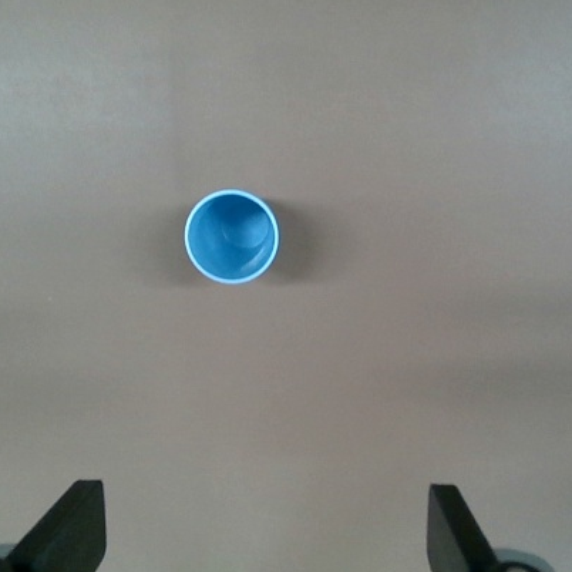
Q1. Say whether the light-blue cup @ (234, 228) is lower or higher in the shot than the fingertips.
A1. Higher

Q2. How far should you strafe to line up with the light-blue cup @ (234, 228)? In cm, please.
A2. 6.0 cm left

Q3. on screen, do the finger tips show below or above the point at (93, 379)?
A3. Below

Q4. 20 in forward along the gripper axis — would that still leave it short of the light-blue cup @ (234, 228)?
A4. Nope

